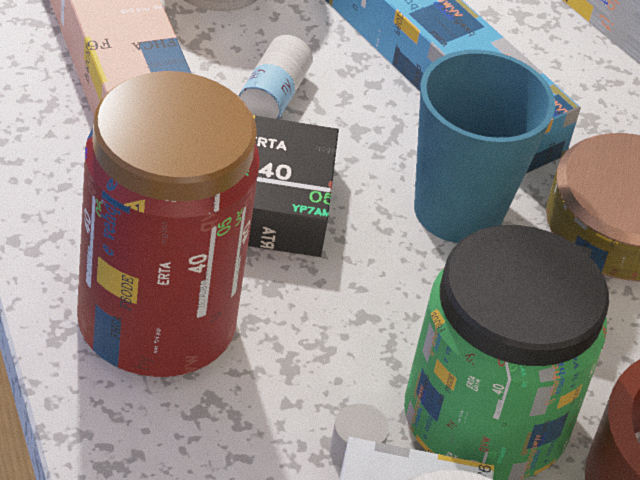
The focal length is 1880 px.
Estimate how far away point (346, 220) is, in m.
1.003
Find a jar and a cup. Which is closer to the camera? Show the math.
Jar: at (165, 222), depth ≈ 82.9 cm
Cup: at (467, 163), depth ≈ 94.9 cm
Comparison: 82.9 < 94.9
Closer: jar
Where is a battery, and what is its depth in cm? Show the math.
Position in the image: (277, 76)
Endpoints: (258, 65), (296, 89)
Apparent size = sqrt((296 - 258)^2 + (89 - 65)^2) = 45 px
Real size ≈ 2.5 cm
Depth = focal length * real size / apparent size = 1880 * 2.5 / 45 = 104.4 cm
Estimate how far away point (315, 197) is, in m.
0.971
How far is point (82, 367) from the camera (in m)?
0.912
